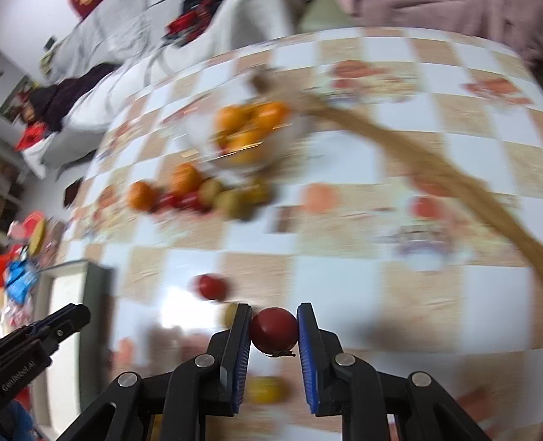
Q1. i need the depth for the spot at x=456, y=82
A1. 20.8 cm

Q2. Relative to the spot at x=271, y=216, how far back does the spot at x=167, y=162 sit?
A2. 9.2 cm

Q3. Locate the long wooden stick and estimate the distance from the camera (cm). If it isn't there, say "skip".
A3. x=487, y=213, 14.3 cm

